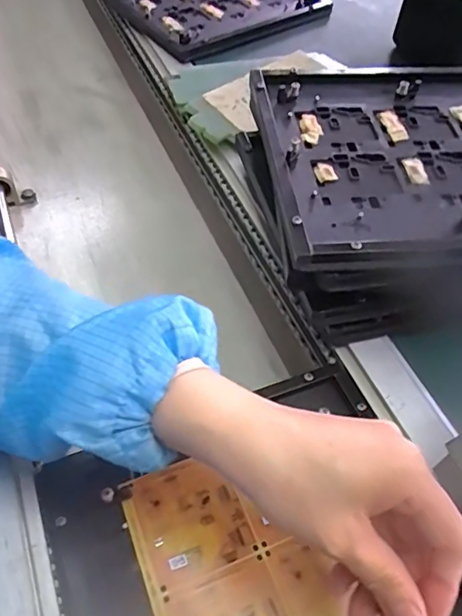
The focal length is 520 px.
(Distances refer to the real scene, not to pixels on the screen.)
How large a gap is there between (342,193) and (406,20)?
0.446m

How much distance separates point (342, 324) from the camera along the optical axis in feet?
1.350

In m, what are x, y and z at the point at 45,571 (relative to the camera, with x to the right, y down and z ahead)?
(-0.111, 0.157, 0.310)

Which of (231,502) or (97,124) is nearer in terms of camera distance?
(231,502)

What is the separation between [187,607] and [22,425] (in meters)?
0.147

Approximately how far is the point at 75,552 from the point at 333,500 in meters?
0.183

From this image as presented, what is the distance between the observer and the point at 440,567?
0.247m

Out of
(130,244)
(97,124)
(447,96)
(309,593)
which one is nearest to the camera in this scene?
(309,593)

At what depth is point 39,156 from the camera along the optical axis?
728 millimetres

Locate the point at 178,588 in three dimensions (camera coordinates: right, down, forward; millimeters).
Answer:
(-32, 168, 315)

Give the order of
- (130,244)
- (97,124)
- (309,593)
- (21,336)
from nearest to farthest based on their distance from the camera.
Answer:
1. (21,336)
2. (309,593)
3. (130,244)
4. (97,124)

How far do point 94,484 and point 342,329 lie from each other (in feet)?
0.712

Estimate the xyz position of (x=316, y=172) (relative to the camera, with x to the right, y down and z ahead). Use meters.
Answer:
(0.068, -0.107, 0.409)

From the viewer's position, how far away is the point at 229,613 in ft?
1.017

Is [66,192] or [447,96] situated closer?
[447,96]

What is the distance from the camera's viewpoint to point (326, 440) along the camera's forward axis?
0.794 feet

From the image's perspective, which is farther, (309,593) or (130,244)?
(130,244)

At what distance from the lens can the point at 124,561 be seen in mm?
321

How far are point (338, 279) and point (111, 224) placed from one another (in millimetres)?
386

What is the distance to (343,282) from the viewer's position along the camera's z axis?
36.8cm

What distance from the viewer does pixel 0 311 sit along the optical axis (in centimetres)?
27.0

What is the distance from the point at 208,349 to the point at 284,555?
0.471 ft

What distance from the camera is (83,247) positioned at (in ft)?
2.084
